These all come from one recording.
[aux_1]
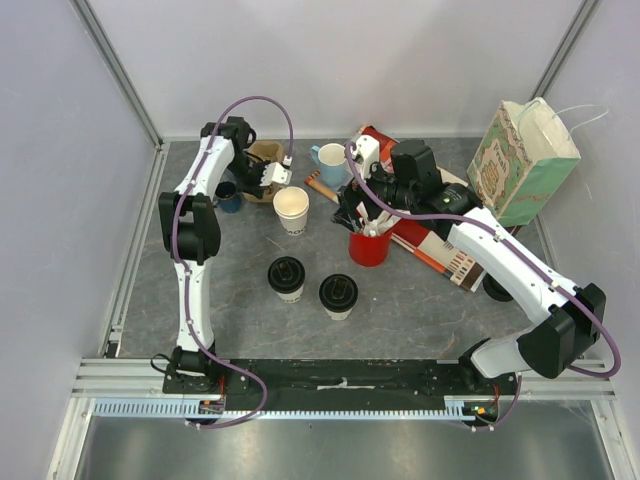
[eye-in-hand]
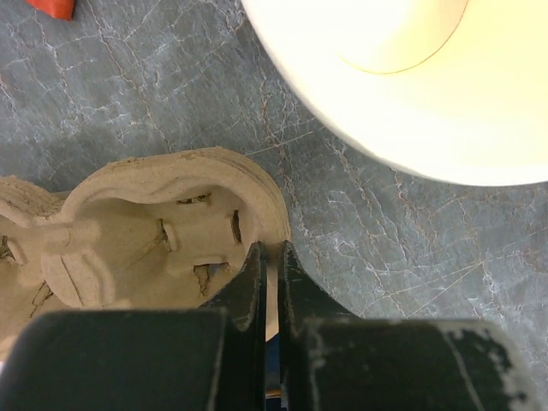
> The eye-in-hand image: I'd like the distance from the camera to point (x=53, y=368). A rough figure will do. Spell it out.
Thirty-one millimetres.
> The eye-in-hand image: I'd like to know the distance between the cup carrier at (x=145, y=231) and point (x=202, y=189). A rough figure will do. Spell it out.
Fifty millimetres.
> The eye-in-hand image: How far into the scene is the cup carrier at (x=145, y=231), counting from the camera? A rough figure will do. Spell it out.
One hundred eighty millimetres.
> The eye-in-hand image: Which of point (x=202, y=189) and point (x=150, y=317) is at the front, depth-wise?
Point (x=150, y=317).
